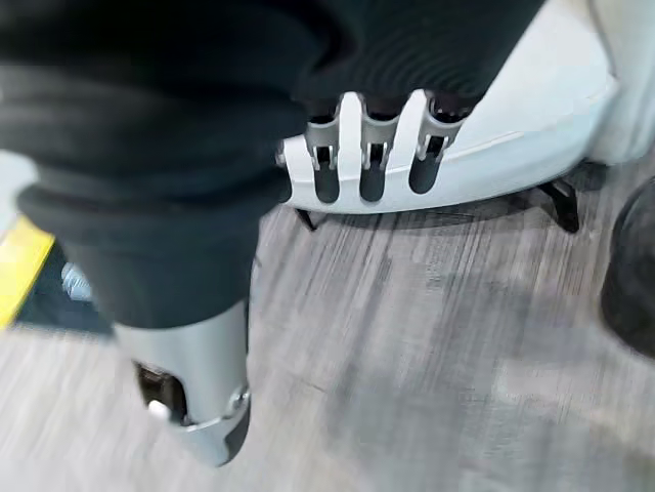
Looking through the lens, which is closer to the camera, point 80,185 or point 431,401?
point 80,185

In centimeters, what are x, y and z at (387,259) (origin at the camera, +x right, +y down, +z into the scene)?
(17.0, -0.2, 72.1)

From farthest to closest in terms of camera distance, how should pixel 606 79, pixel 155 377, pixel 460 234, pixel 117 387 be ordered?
pixel 117 387, pixel 460 234, pixel 606 79, pixel 155 377

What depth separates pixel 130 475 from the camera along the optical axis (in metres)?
0.887

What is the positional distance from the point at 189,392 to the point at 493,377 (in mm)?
589

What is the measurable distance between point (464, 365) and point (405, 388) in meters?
0.112

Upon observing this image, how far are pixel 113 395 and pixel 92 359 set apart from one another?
9.94 inches

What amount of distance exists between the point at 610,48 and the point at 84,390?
157.9 centimetres

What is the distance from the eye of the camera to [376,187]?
0.575 feet

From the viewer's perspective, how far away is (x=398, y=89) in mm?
64

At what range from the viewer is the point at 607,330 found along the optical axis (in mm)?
479

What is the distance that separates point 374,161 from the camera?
152mm

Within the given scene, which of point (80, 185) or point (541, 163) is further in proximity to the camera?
point (541, 163)

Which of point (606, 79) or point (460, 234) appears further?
point (460, 234)

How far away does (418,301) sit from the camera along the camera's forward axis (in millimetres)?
647

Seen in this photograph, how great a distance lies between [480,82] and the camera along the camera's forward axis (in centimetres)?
6.8

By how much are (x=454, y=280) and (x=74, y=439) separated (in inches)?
52.57

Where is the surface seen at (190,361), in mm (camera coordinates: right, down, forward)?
(-25, 20, 65)

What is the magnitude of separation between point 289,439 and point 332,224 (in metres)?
0.512

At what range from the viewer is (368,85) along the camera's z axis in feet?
0.203

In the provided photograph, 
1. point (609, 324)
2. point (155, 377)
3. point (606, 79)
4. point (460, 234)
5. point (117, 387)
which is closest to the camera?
point (155, 377)

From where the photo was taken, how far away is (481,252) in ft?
2.040

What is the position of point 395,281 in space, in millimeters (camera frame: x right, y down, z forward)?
(180, 44, 690)
